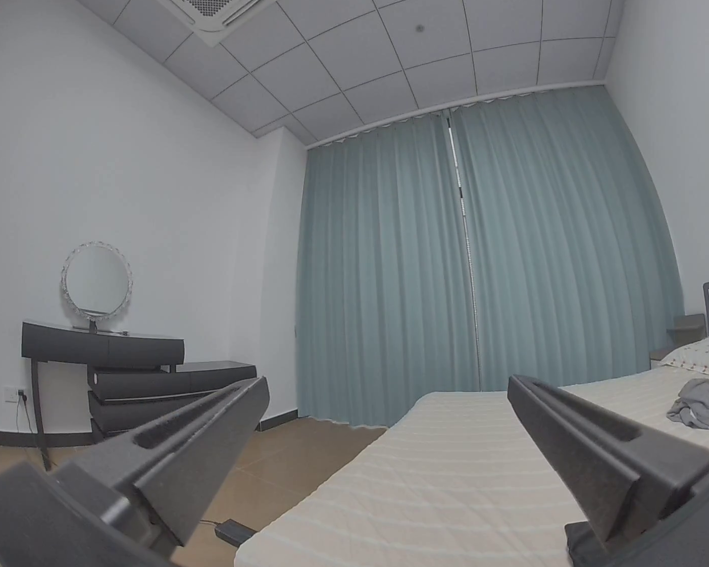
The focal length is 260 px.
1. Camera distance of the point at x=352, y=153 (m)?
2.577 m
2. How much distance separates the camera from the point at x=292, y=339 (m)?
2.469 m
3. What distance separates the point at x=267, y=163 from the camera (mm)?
2491 mm
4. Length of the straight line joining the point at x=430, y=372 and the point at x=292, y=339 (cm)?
129.7 cm
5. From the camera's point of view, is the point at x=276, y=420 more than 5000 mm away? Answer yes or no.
no
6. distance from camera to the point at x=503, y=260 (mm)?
1748 mm
